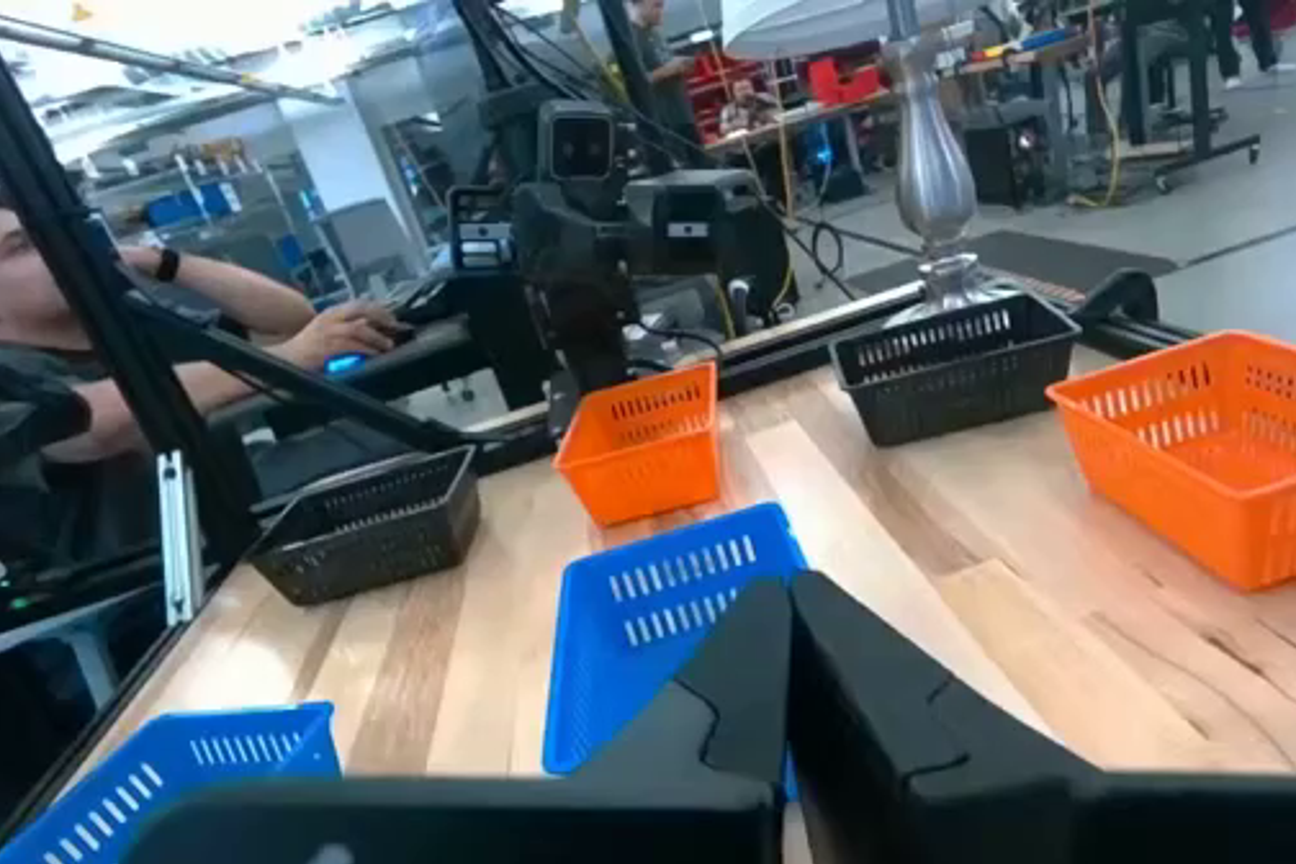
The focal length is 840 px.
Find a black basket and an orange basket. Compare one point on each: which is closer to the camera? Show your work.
Black basket: at (376, 528), depth ≈ 57.1 cm
Orange basket: at (1279, 453), depth ≈ 41.9 cm
Depths: 41.9 < 57.1
Closer to the camera: orange basket
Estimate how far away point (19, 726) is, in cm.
126.1
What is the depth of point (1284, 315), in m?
2.564
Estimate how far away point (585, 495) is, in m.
0.566
